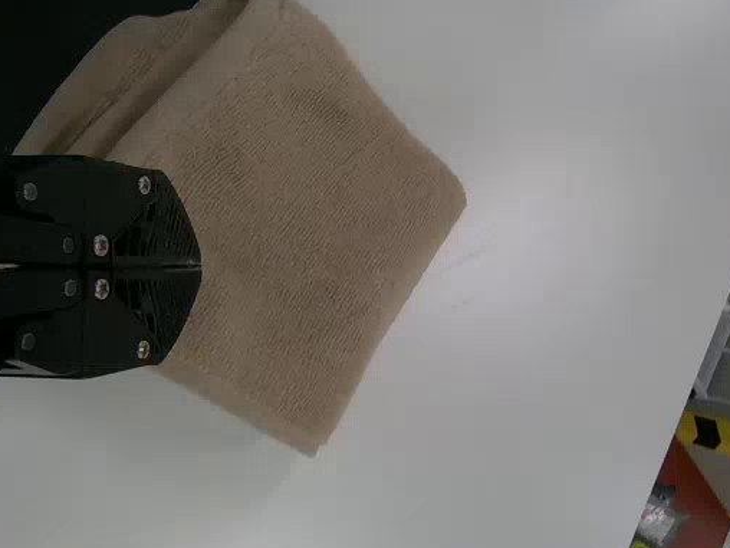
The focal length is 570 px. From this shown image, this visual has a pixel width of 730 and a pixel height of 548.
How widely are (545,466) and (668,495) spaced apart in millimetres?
1911

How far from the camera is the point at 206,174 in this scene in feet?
0.838

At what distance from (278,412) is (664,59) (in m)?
0.516

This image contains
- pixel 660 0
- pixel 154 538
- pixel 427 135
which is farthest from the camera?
pixel 660 0

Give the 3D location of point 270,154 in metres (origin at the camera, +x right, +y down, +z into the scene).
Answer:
(-0.045, -0.057, 0.272)

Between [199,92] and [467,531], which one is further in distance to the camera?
[467,531]

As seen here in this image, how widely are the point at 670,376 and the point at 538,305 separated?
0.764 ft

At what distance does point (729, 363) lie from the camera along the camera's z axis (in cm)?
214.9

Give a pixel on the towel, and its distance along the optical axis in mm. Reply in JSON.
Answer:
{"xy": [302, 210], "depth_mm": 282}

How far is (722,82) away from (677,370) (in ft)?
1.073

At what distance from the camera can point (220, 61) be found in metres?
0.257

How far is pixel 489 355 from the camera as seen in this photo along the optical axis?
0.430 metres

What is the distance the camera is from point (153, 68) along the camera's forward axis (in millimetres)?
251

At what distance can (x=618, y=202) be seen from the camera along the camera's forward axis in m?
0.515

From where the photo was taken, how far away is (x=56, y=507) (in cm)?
27.0

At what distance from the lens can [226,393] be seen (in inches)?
10.38

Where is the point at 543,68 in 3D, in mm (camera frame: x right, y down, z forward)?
(144, -166, 446)

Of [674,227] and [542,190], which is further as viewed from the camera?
[674,227]
